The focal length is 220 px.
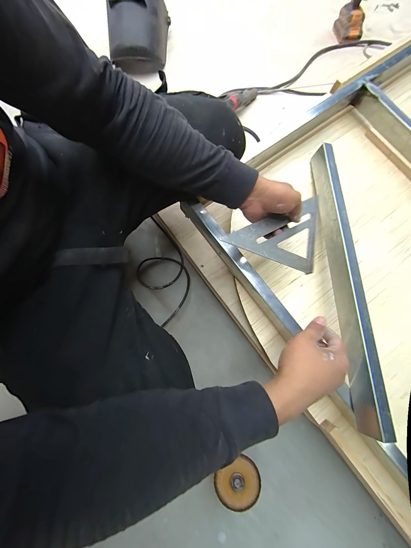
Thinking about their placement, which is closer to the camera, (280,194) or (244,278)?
(280,194)

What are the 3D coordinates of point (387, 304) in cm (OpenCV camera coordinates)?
(41.6, 7.0, 50.4)

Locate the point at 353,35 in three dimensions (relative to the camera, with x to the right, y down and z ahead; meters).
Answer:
(0.519, -0.834, 0.773)

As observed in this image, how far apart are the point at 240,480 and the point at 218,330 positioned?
31.3 centimetres

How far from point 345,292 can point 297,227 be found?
158 millimetres

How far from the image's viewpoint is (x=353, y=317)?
40.7 centimetres

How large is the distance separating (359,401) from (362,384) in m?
0.030

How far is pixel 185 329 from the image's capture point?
637mm

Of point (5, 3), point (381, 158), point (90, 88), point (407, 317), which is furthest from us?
point (381, 158)

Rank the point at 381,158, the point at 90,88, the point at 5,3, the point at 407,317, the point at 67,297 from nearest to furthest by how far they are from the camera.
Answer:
1. the point at 5,3
2. the point at 90,88
3. the point at 67,297
4. the point at 407,317
5. the point at 381,158

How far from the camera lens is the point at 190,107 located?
366mm

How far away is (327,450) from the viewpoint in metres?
0.501

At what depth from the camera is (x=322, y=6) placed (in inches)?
36.14

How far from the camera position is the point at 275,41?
1.017 meters

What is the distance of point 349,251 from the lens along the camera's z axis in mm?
439

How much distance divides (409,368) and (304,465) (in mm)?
312

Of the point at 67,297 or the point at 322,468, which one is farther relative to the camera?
the point at 322,468

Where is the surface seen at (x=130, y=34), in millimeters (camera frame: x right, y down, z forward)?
(-244, -781, 720)

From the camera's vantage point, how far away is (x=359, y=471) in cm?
40.7

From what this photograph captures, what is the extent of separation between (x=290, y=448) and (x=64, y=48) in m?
0.765

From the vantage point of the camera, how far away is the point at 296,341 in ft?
0.953

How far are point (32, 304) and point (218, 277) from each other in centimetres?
38.1

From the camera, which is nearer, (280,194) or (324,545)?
(280,194)
